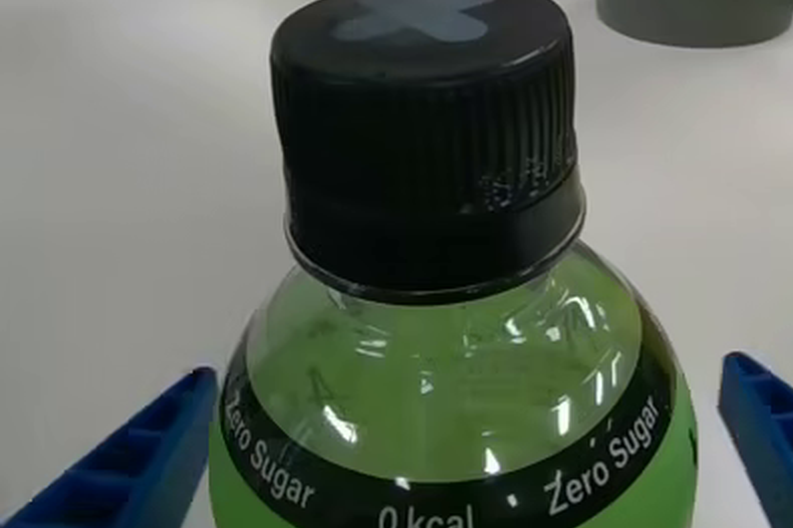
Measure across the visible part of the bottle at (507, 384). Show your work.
Actual size ≈ 5.6 cm
Edges: (223, 384), (685, 384)
Apparent size = 685 − 223 = 462 px
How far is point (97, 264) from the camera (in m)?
0.384
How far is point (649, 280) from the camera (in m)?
0.359
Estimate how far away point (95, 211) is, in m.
0.426
